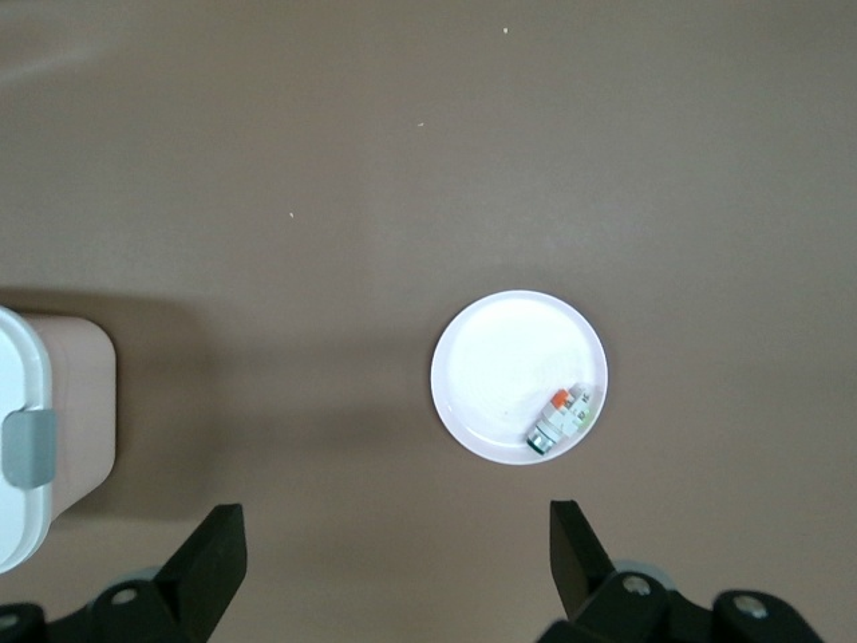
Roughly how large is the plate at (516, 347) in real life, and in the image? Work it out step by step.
True span ≈ 18.4 cm
Edge pixels: (431, 377), (607, 377)
Span in pixels = 607 - 431 = 176 px
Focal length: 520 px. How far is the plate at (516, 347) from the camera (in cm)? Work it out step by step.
Depth = focal length × true span / span in pixels = 520 × 18.4 / 176 = 54.4 cm
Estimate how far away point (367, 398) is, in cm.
56.9
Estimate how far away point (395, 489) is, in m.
0.576
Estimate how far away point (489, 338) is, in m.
0.555
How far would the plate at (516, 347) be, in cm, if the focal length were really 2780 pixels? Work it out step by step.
Depth = focal length × true span / span in pixels = 2780 × 18.4 / 176 = 290.6 cm
